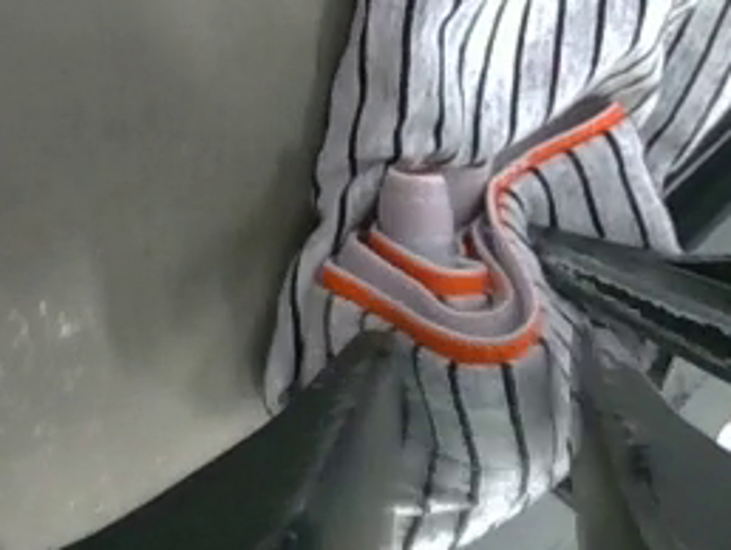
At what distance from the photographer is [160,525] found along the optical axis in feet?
0.282

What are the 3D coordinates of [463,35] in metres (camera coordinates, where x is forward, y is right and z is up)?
(0.153, 0.014, 0.034)

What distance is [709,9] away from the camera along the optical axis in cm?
18.7

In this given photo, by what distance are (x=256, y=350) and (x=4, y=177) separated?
59 millimetres

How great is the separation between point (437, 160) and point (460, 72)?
1.4 cm

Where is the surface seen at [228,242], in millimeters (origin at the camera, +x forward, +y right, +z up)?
(157, -19, 5)

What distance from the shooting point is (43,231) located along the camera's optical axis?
0.131 m

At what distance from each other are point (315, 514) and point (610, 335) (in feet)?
0.291

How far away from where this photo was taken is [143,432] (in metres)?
0.161

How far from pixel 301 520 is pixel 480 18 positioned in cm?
8.9

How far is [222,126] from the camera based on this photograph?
14.5cm

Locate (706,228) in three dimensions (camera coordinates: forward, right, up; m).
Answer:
(0.304, 0.096, 0.013)

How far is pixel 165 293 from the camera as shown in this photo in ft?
0.497

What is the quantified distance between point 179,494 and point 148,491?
79 millimetres

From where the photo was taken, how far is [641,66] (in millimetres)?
179

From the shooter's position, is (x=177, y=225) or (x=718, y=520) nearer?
(x=718, y=520)

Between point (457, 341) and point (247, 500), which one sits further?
point (457, 341)

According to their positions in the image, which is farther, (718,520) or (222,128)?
(222,128)

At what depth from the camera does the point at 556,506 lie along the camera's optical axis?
30.2cm

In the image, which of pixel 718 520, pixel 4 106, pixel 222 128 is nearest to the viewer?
pixel 718 520

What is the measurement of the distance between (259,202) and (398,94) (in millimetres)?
25

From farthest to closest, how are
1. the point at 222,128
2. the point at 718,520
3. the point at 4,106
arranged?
1. the point at 222,128
2. the point at 4,106
3. the point at 718,520

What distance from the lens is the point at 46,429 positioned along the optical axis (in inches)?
5.77
